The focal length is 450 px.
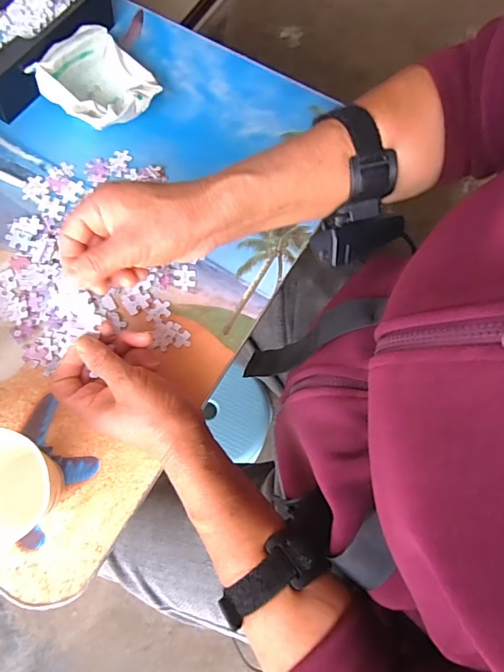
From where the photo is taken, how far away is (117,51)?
0.466 meters

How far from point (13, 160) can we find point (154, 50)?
0.211 m

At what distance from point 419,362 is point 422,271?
0.061m

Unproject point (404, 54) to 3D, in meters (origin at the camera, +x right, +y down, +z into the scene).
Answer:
(0.369, -0.726, 1.283)

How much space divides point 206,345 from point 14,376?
175 mm

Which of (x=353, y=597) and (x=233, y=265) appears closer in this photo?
(x=353, y=597)

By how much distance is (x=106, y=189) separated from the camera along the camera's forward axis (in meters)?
0.307

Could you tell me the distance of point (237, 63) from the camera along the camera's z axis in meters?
0.533

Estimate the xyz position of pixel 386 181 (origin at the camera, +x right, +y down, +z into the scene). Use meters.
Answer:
(0.092, -0.112, 0.356)

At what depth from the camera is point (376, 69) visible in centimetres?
126.0

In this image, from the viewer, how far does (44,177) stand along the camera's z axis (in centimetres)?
43.8

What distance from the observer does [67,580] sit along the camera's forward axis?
32.2 cm

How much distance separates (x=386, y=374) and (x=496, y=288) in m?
0.062

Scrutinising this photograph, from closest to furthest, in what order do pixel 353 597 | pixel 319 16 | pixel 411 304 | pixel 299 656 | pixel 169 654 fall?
pixel 411 304
pixel 299 656
pixel 353 597
pixel 169 654
pixel 319 16

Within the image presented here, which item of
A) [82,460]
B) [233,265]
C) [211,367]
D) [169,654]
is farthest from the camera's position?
[169,654]

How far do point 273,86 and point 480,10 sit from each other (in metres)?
1.104

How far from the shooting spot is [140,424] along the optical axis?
31.9 cm

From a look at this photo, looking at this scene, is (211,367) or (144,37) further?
(144,37)

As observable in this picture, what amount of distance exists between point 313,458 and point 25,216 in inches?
13.73

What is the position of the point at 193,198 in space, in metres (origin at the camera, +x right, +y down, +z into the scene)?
(-0.044, -0.093, 0.305)

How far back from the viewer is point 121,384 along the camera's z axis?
320 mm

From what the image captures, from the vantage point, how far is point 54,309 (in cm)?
38.2

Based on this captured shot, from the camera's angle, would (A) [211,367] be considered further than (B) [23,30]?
No
